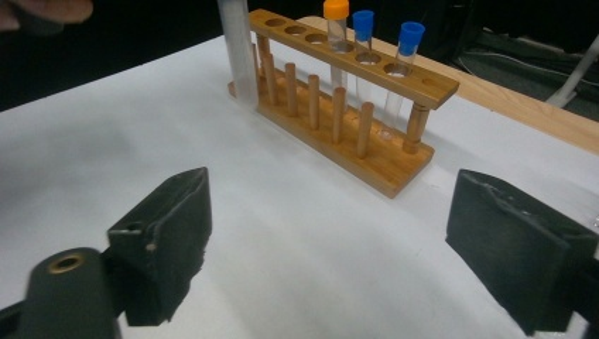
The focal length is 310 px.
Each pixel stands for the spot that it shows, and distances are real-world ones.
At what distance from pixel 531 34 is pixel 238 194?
2138 mm

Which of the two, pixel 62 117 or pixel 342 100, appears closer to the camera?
pixel 342 100

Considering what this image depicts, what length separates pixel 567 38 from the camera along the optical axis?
1.623 metres

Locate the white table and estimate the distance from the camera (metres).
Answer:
(283,233), 0.246 metres

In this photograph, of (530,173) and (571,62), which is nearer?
(530,173)

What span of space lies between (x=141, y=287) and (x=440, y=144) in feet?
1.009

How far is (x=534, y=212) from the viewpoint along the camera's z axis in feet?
0.223

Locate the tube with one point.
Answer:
[236, 50]

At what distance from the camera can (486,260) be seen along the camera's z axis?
0.079 meters

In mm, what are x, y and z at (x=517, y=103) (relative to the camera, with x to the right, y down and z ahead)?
(282, -85, 390)

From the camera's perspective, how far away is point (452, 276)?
0.218 m

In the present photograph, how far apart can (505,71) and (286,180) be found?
68.05 inches

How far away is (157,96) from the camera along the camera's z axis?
1.266 ft

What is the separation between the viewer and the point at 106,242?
243 millimetres

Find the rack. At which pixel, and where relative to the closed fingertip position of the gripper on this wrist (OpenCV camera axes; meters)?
(368,120), offset (0.047, -0.048, 0.136)

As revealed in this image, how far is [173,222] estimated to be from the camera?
70mm

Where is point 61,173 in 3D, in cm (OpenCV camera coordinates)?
(-23.2, 0.3, 29.8)

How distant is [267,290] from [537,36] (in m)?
2.183

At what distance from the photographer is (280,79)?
37.9 cm

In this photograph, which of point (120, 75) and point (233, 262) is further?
point (120, 75)
